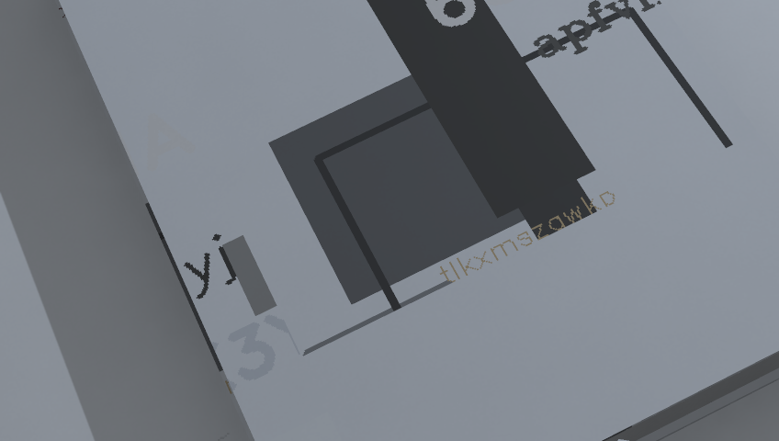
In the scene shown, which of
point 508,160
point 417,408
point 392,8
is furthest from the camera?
point 392,8

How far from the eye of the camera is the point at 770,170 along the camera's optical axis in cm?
31.8

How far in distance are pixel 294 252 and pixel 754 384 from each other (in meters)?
0.106

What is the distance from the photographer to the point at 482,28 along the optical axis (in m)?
0.348

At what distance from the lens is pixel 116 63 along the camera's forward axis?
359 millimetres

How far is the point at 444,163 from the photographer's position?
1.086ft

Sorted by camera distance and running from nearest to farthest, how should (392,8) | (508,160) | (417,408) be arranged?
(417,408), (508,160), (392,8)

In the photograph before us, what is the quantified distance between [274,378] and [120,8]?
0.114m

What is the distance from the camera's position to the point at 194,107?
349 millimetres

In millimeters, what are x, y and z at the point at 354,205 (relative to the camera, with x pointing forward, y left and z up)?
(329, 8, 3)

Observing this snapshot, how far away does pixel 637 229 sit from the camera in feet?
1.036

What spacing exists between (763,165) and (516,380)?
7.4 cm

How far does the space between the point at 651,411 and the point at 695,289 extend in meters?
0.029

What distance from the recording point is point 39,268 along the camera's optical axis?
0.354 metres

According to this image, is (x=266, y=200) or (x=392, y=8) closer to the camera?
(x=266, y=200)

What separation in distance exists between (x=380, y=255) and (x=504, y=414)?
4.7cm

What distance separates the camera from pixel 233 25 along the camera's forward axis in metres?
0.359

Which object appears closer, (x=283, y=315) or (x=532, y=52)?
(x=283, y=315)

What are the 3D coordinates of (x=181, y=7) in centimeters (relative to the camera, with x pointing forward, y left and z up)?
(36.5, 5.3, 5.4)

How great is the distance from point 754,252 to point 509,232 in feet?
0.175

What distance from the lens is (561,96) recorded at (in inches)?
13.20

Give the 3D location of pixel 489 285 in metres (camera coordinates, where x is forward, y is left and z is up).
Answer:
(0.314, -0.022, -0.014)
